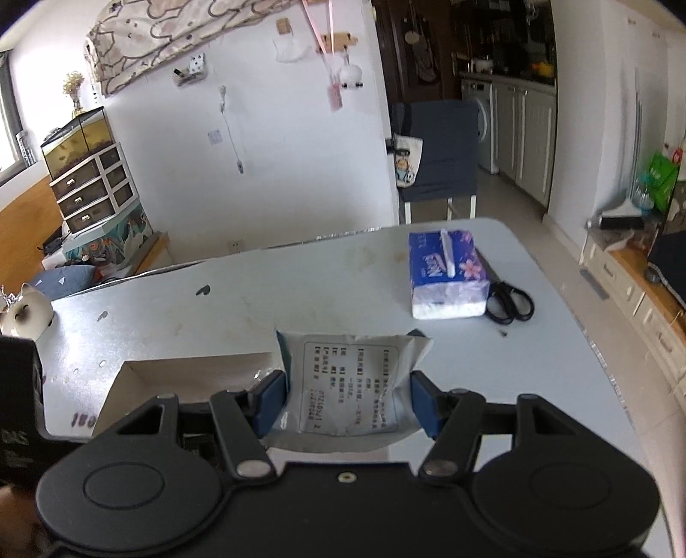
1. Estimate how far from the lens the surface at (557, 304) is. Roughly is fine.
35 centimetres
2. Estimate how far from the lens the surface at (257, 128) is. Roughly is fine.
110 centimetres
3. Estimate how far from the lens the surface at (572, 131) is. Roughly is fine.
122 centimetres
4. Estimate how far from the lens the surface at (338, 150) is. Roughly is fine.
119 centimetres
